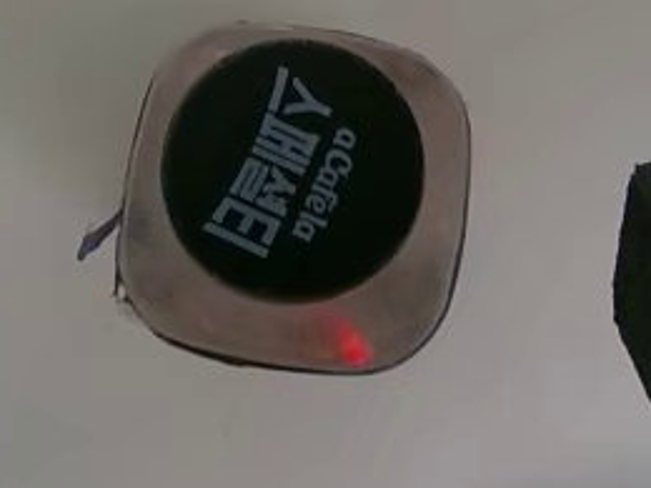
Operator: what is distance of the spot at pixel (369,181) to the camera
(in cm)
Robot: 14.2 centimetres.
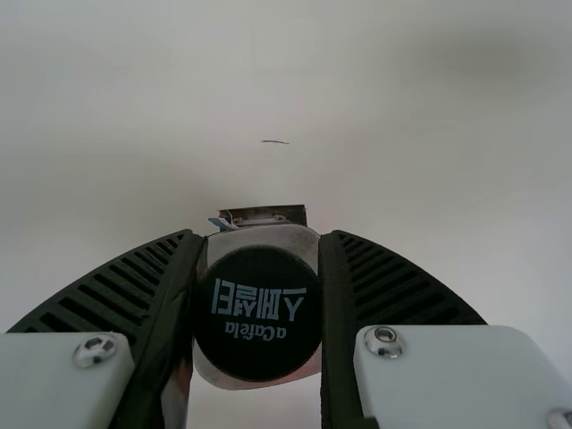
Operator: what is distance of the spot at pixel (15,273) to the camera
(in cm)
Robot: 25.4 centimetres.
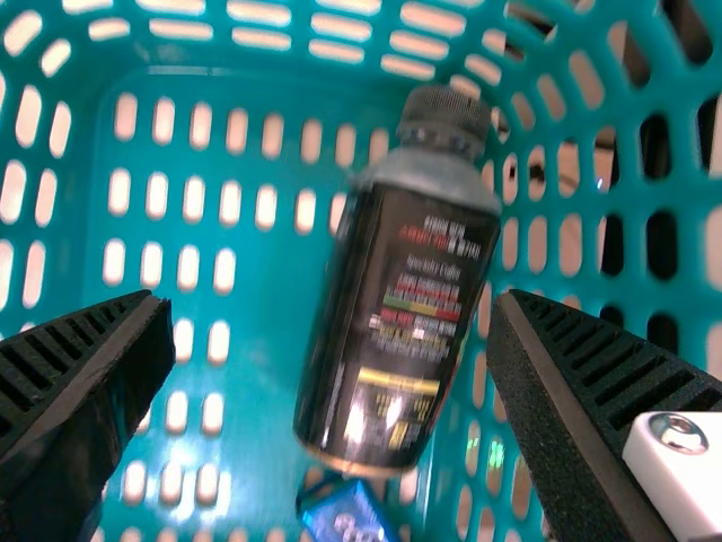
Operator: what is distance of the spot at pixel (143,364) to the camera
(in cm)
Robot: 9.9 centimetres.
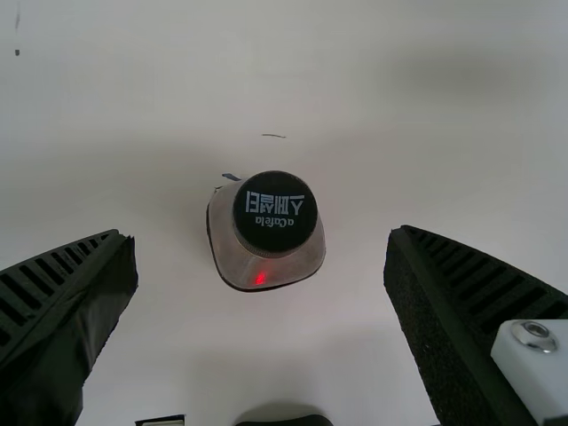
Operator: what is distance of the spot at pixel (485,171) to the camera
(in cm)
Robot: 36.8 centimetres.
